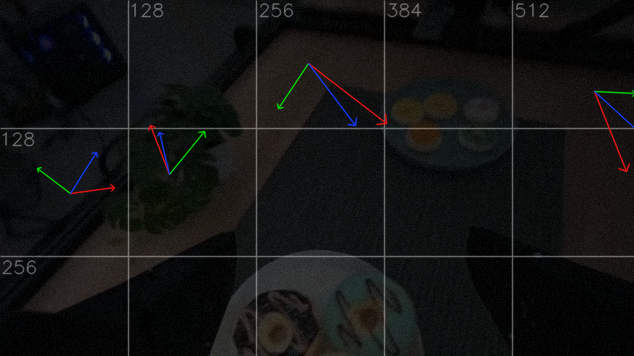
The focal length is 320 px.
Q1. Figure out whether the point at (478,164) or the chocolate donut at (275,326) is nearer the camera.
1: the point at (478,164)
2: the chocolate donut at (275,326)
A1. 2

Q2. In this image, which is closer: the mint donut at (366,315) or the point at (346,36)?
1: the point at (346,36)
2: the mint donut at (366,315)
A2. 2

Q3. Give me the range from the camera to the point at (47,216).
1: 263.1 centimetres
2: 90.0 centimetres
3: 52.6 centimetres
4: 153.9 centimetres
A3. 4

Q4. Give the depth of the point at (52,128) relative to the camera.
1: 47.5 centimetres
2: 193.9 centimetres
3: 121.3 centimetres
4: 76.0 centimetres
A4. 2

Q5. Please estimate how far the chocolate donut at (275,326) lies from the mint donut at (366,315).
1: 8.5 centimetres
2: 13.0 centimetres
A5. 1

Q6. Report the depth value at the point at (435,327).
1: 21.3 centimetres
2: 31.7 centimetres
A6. 2

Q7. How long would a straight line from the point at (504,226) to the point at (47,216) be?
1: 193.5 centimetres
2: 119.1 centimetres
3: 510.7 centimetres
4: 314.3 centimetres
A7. 1

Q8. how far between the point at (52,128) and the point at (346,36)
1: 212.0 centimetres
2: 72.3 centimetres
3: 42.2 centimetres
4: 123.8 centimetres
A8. 1

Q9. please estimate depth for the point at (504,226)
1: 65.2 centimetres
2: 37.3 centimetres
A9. 2

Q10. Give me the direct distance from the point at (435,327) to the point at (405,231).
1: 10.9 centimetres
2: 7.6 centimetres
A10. 1

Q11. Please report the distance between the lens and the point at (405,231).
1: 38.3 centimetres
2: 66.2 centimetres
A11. 1

